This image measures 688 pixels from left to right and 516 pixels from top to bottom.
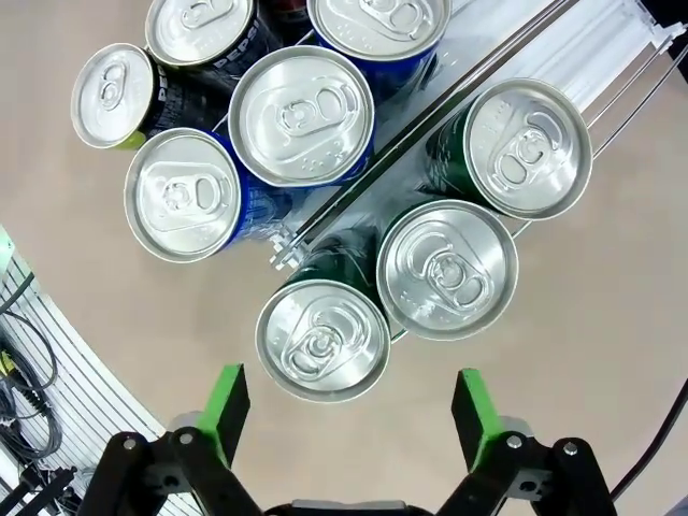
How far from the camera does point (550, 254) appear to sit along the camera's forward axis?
265mm

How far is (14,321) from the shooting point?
0.49 meters

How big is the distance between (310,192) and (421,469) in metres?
0.26

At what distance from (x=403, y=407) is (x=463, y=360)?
64mm

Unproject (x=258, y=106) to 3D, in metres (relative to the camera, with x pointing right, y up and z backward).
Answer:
(-0.030, 0.056, -0.126)

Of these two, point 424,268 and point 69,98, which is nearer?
point 424,268

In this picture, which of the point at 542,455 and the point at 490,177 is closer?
the point at 542,455

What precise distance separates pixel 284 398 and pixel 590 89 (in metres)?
0.35

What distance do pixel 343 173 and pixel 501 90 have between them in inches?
2.58

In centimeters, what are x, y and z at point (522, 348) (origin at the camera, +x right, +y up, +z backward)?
(14.5, -6.5, -28.4)

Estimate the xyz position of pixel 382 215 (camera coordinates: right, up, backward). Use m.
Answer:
(0.027, 0.036, -0.267)

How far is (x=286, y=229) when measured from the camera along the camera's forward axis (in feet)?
0.90

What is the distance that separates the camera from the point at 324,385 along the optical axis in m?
0.15

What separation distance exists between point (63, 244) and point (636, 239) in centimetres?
51.0

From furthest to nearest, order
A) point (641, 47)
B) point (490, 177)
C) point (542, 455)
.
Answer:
point (641, 47) → point (490, 177) → point (542, 455)

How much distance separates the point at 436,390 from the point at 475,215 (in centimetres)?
20.9

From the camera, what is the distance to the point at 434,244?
13.2 cm

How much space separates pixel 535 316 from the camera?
277 millimetres

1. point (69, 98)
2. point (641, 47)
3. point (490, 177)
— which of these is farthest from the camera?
point (69, 98)

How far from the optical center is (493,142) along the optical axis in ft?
0.41

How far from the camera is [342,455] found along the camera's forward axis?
32.2 centimetres

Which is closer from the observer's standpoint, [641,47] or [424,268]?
[424,268]

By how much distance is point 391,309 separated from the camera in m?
0.14
